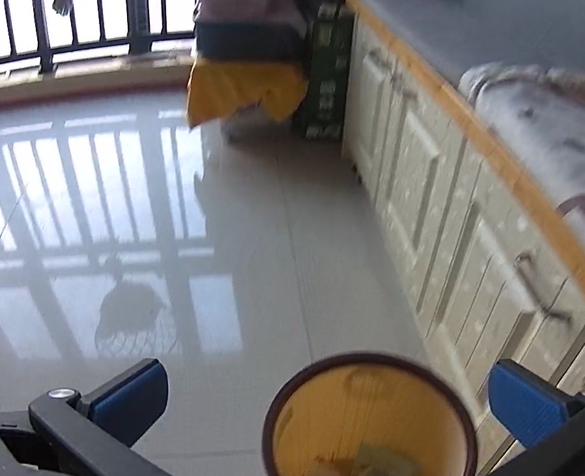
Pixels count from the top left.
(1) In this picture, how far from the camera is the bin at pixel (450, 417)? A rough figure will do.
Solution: 21 inches
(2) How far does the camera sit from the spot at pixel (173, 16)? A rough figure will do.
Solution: 71 inches
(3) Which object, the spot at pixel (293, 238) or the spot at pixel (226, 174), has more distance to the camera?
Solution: The spot at pixel (226, 174)
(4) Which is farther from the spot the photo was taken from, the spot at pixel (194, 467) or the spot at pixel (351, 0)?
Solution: The spot at pixel (351, 0)
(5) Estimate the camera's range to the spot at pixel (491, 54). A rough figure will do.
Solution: 27 inches
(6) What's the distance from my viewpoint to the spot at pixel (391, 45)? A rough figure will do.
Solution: 34 inches
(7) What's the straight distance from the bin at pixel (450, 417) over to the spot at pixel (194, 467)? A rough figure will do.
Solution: 17 inches
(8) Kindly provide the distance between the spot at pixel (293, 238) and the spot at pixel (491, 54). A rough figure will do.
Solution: 25 inches
